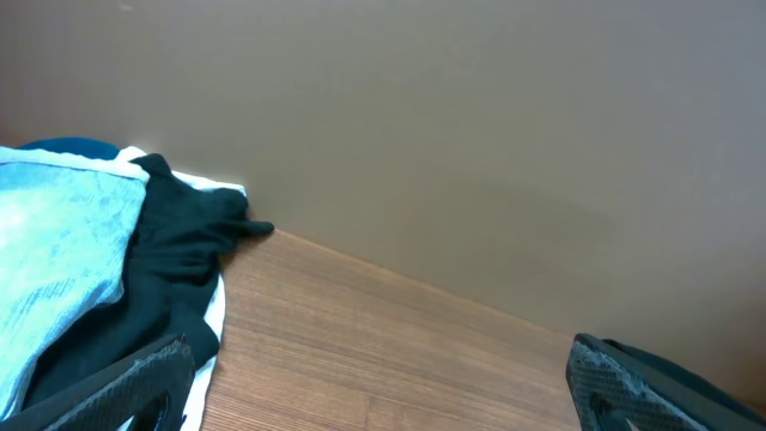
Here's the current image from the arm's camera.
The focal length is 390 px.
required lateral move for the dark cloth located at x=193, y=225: Left
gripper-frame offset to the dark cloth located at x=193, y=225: Left: 9.1 inches, down: 5.6 inches and forward: 13.5 inches
